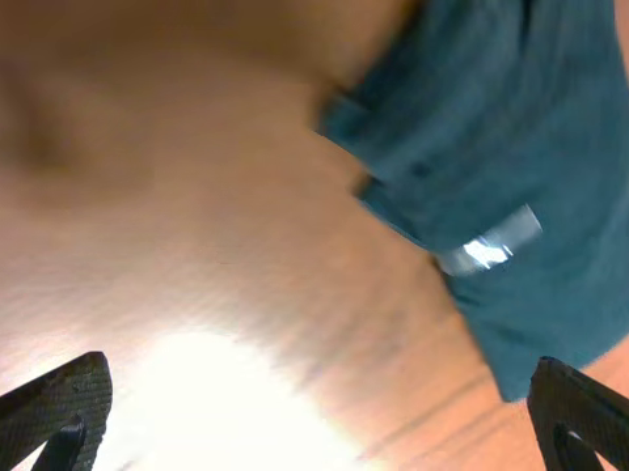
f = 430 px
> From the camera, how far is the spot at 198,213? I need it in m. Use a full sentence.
In this image, the depth of the spot at 198,213 is roughly 0.161 metres.
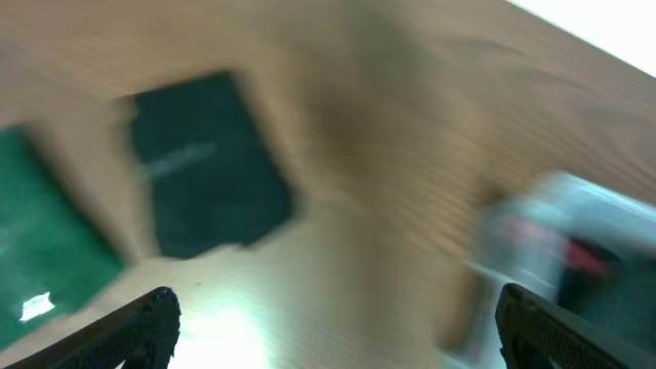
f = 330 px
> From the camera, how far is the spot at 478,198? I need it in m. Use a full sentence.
In this image, the depth of the spot at 478,198 is roughly 0.397 metres.
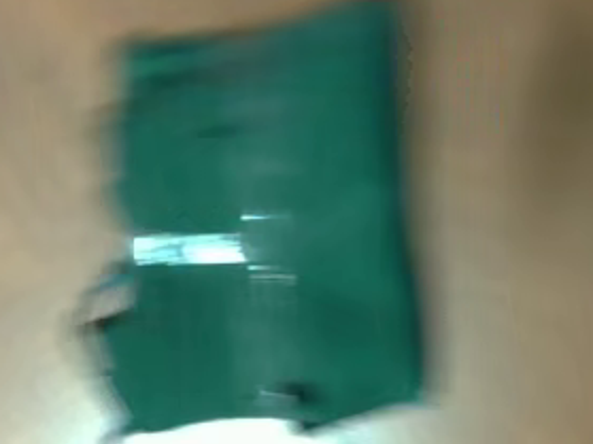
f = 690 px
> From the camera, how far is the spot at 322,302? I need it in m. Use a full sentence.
In this image, the depth of the spot at 322,302 is roughly 0.299 metres.
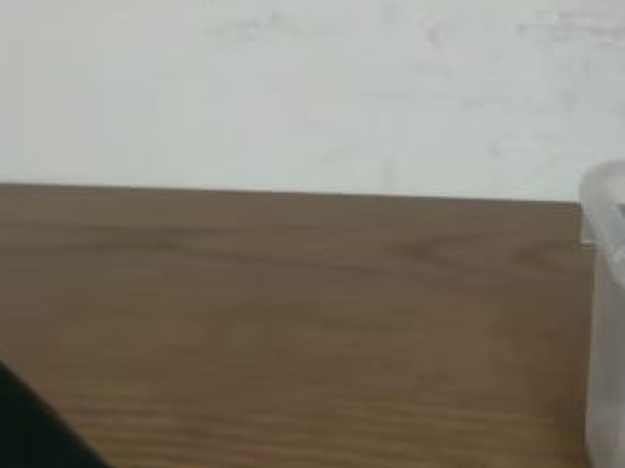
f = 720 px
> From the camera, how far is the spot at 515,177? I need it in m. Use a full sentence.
In this image, the depth of the spot at 515,177 is roughly 0.592 metres.
